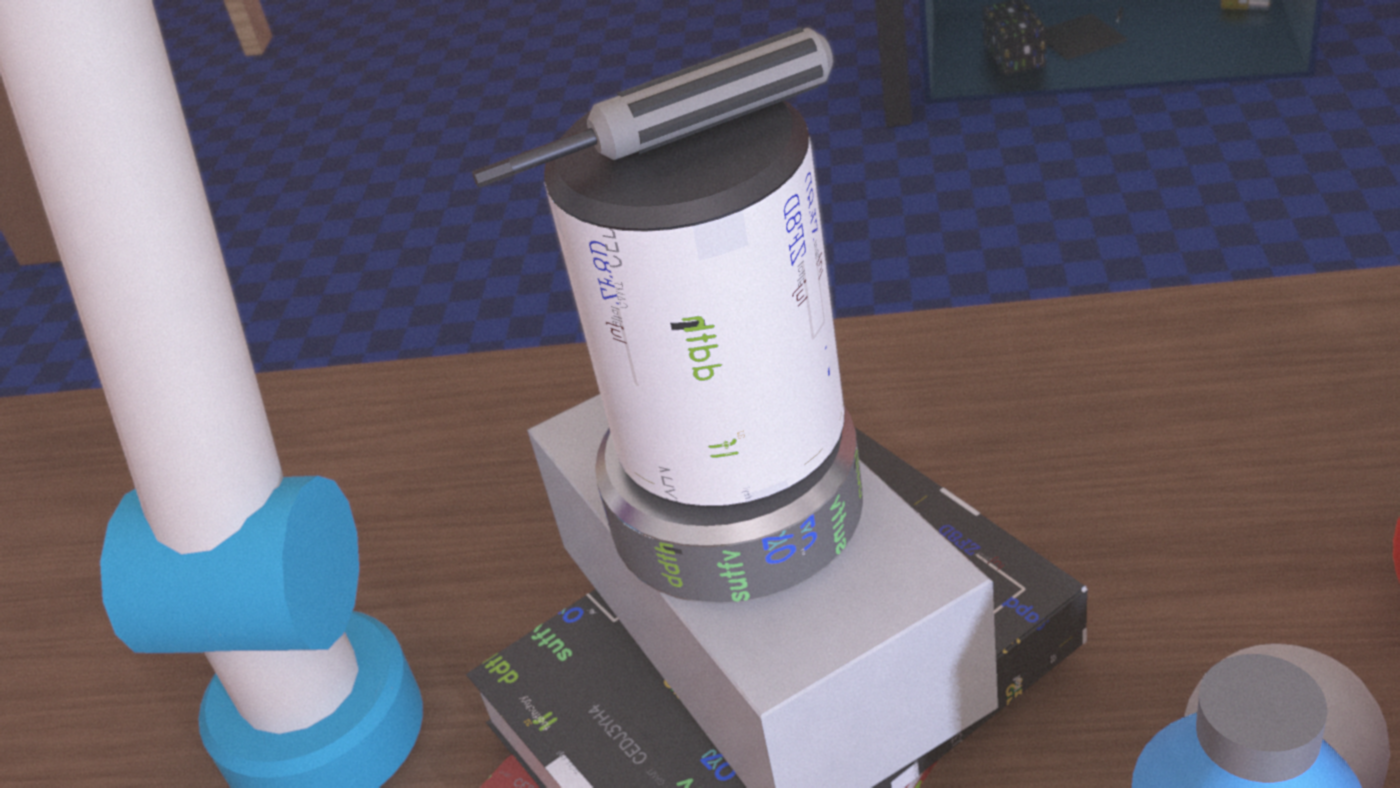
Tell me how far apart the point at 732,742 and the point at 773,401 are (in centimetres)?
12.5

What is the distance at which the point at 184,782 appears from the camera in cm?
57.5

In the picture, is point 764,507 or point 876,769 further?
point 876,769

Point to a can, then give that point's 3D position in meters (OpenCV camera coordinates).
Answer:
(706,306), at (0.002, -0.023, 0.389)

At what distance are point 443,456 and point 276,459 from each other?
197mm

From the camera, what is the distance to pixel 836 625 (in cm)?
44.6

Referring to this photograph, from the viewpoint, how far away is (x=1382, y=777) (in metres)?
0.456

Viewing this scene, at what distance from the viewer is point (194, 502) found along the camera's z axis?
1.571 ft

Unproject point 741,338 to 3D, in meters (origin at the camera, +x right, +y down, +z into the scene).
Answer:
(0.011, -0.015, 0.398)

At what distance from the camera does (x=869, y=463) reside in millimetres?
592

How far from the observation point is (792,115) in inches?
15.65

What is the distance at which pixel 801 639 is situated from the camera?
0.444 meters

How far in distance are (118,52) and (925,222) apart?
1655mm

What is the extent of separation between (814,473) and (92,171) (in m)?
0.235

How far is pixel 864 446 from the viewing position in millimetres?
600

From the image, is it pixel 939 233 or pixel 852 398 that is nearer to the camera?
pixel 852 398

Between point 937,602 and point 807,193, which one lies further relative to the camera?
point 937,602

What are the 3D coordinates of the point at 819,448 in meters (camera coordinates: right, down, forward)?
(0.036, 0.017, 0.440)
